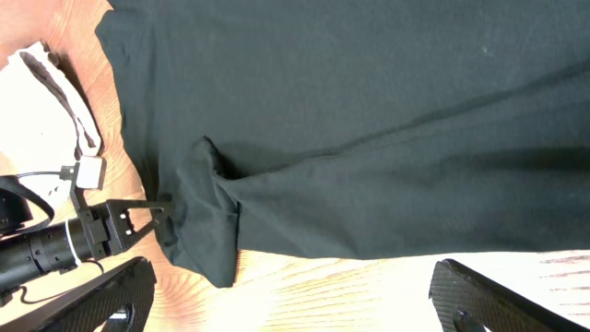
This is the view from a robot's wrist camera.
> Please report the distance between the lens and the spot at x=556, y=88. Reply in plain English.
Around 0.185 m.
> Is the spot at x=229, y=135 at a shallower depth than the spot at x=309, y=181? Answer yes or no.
no
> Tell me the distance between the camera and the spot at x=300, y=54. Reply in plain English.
Approximately 0.283 m.
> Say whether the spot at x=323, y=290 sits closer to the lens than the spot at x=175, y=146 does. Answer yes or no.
yes
